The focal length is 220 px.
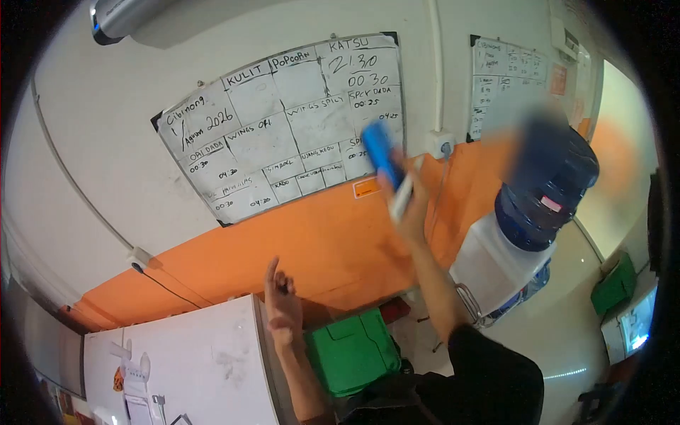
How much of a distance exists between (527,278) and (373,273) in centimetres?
77.7

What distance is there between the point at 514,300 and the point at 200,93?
1.37 metres

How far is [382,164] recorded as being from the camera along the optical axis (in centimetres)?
32.4

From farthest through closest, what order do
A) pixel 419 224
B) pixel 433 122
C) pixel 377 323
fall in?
pixel 377 323
pixel 433 122
pixel 419 224

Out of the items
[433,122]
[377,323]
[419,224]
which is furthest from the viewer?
[377,323]

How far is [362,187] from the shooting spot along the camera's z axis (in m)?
0.67

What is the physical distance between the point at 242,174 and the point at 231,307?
1.915 ft

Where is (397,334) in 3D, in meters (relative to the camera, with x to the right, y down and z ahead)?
(0.443, 0.768, 1.296)

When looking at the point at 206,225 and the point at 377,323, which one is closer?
the point at 206,225

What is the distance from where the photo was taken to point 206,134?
1.349 feet

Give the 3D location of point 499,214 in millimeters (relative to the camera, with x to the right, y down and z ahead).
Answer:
(526, -24, 534)

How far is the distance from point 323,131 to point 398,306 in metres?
1.45

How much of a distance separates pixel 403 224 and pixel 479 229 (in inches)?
19.68

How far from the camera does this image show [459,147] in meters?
0.65

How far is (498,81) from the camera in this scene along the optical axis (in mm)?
449

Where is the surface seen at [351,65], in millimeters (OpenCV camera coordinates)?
(43, -348, 390)

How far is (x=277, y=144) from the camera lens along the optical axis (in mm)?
492

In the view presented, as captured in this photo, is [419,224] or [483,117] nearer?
[419,224]

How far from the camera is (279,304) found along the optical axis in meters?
0.35

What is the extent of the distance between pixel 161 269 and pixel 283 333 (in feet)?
2.28

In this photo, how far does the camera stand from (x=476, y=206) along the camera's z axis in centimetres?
93.3

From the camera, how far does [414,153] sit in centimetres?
62.2
